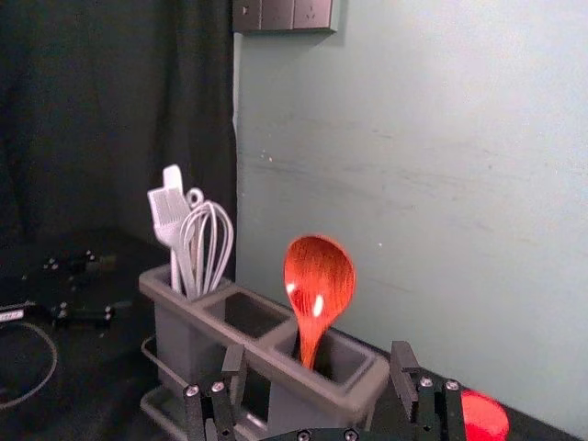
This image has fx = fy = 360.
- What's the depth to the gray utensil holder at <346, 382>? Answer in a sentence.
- The estimated depth of the gray utensil holder at <346, 382> from the camera is 9 inches.
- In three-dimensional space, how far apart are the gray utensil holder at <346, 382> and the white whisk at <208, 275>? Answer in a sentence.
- The gray utensil holder at <346, 382> and the white whisk at <208, 275> sit about 6 inches from each other.
